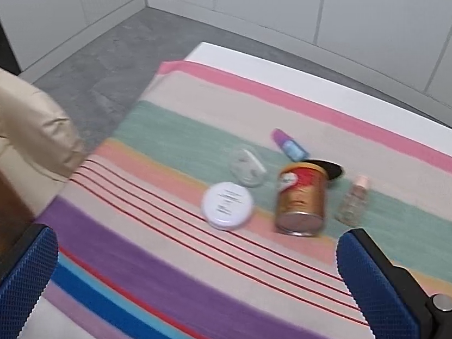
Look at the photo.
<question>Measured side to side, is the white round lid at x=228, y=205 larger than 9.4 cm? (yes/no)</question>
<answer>No</answer>
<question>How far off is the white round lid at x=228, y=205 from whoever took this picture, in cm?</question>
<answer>The range from the camera to the white round lid at x=228, y=205 is 36.0 cm.</answer>
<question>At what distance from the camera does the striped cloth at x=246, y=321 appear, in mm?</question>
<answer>In camera coordinates, the striped cloth at x=246, y=321 has a depth of 289 mm.</answer>
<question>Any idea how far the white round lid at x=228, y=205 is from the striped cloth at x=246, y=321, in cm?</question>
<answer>In the real scene, the white round lid at x=228, y=205 and the striped cloth at x=246, y=321 are separated by 12.8 cm, point to point.</answer>
